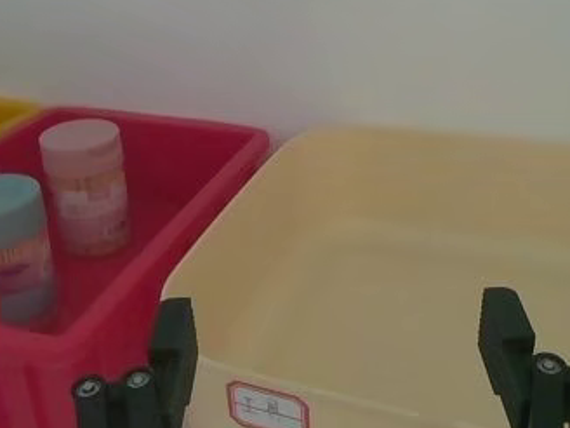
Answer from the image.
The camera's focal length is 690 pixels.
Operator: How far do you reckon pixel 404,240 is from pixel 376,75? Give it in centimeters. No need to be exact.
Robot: 11
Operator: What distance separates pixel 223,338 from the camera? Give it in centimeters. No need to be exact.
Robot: 36
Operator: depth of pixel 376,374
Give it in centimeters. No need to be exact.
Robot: 36
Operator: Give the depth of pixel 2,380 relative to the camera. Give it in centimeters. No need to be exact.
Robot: 30
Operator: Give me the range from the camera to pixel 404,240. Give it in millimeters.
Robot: 467
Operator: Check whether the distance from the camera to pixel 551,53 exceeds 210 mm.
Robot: Yes
